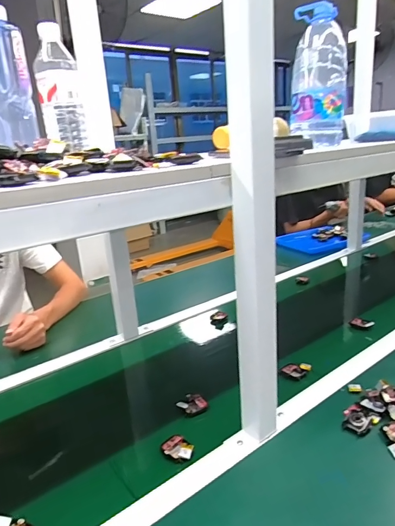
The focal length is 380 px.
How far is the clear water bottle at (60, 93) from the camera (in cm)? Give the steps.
Endpoints: (49, 21), (70, 148)
Physical span ≈ 21.8 cm
Span in pixels = √((70 - 49)² + (148 - 21)²) = 129 px
Depth = focal length × physical span / span in pixels = 380 × 21.8 / 129 = 64.2 cm
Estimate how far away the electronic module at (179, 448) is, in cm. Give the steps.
Endpoints: (160, 448), (194, 448)
Physical span ≈ 5.1 cm
Span in pixels = 194 - 160 = 34 px
Depth = focal length × physical span / span in pixels = 380 × 5.1 / 34 = 57.0 cm
